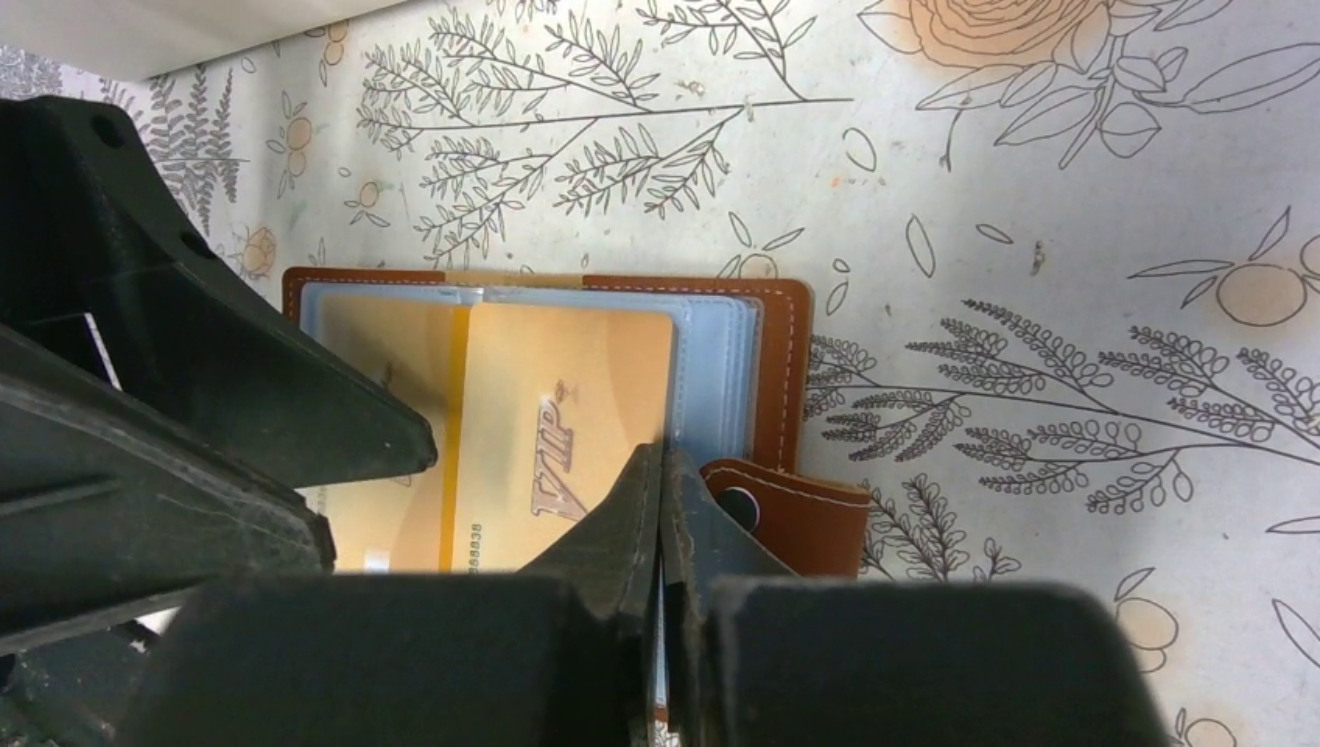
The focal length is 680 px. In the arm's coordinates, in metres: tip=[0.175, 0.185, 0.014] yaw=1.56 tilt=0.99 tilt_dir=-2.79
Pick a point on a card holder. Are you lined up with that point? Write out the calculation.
Card holder: pixel (786, 335)
Spot straight below the gripper: (685, 459)
Error right in the picture ≈ 0.026 m
Error up in the picture ≈ 0.028 m
Picture right, in the arm's axes = (cos(yaw), sin(yaw)) = (cos(1.56), sin(1.56)) = (0.011, 1.000)
Picture up, in the arm's axes = (-sin(yaw), cos(yaw)) = (-1.000, 0.011)
Move = error right * picture right + error up * picture up = 0.026 * (0.011, 1.000) + 0.028 * (-1.000, 0.011) = (-0.028, 0.026) m
New position = tip + move = (0.175, 0.185) + (-0.028, 0.026) = (0.147, 0.211) m
Length of the move = sqrt((-0.028)^2 + 0.026^2) = 0.038 m
Lined up (within 0.02 m)? 0.038 >= 0.02, so no
